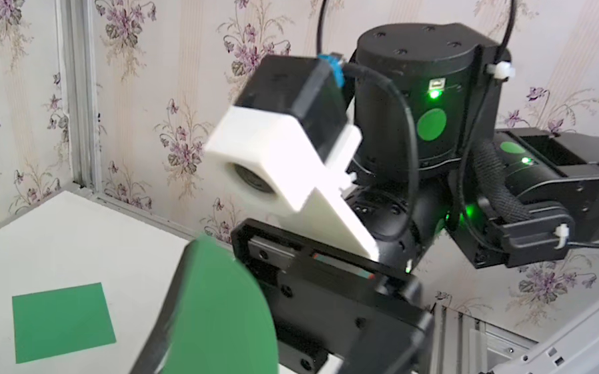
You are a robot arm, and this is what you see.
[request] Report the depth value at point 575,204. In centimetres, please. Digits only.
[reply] 26.4
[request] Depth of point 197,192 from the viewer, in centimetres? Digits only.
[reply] 88.3
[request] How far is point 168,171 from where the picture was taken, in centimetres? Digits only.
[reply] 88.9
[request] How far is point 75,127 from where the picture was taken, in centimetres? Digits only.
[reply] 89.0
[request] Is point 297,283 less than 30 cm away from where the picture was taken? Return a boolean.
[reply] True
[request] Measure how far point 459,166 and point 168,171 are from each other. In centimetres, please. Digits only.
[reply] 73.4
